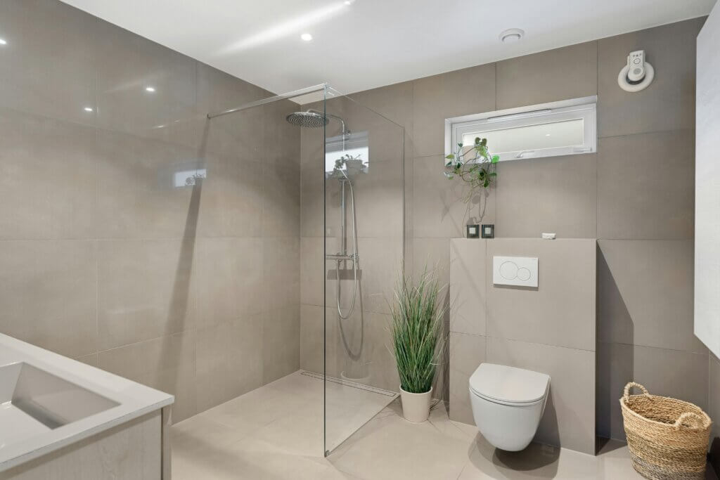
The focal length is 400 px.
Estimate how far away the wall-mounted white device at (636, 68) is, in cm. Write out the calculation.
Opposite edges: (636, 50), (636, 92)
Physical size ~ 23.8 cm
Apparent size = 92 - 50 = 42 px
Distance = focal length * physical size / apparent size = 400 * 23.8 / 42 = 226.7 cm
